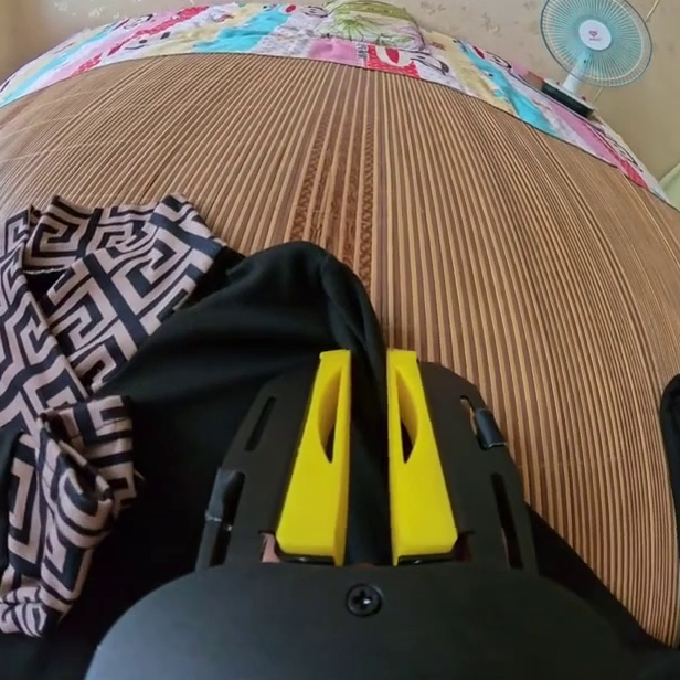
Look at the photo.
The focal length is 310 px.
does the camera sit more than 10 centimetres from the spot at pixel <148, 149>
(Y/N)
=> Y
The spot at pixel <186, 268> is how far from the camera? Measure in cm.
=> 17.8 centimetres
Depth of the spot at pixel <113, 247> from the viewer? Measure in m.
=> 0.183 metres
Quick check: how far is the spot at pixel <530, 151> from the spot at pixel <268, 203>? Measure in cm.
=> 43.9 centimetres
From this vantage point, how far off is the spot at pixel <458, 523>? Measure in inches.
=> 2.3 inches
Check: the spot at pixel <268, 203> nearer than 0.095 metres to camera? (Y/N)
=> N
